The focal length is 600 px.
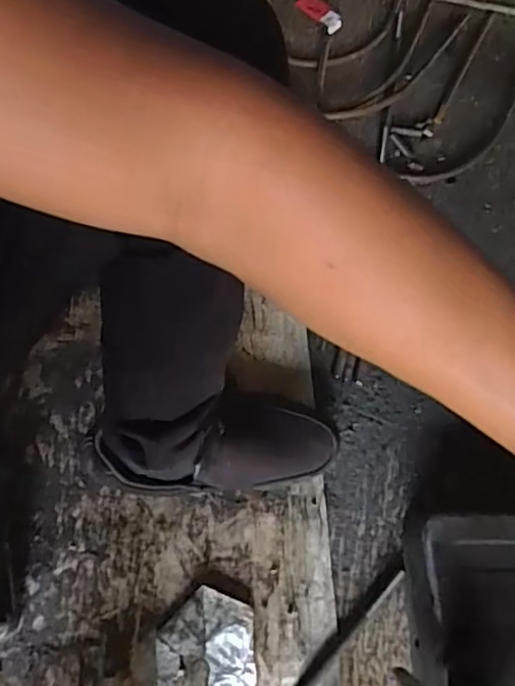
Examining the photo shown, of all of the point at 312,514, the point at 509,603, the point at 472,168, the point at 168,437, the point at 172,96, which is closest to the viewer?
the point at 172,96

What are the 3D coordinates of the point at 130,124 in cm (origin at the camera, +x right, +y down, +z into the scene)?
(-4.0, -6.9, 18.2)

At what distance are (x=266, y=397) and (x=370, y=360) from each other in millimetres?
430

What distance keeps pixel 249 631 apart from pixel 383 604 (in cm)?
13.9

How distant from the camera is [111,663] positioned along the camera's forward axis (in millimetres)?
602

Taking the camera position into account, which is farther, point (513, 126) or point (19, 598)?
point (513, 126)

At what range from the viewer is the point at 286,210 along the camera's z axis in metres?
0.20

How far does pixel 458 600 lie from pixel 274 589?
174mm

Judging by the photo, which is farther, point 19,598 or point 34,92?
point 19,598

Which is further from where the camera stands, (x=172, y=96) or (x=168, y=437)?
(x=168, y=437)

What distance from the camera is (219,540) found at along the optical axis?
64.8cm

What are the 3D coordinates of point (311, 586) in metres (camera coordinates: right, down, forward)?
(0.053, 0.244, 0.641)

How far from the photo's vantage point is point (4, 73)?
160 mm

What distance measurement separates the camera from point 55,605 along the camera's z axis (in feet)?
2.02

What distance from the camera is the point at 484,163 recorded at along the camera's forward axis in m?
0.82

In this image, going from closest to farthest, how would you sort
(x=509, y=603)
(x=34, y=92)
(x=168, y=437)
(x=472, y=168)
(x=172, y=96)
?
(x=34, y=92)
(x=172, y=96)
(x=168, y=437)
(x=509, y=603)
(x=472, y=168)

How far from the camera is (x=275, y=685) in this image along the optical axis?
1.990 ft

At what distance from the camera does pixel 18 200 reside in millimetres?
197

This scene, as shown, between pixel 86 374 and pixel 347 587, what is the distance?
1.193 ft

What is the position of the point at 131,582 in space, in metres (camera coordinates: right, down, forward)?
(-0.129, 0.239, 0.630)

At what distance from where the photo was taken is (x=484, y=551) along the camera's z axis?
60.6cm

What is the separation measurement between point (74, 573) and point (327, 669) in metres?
0.26
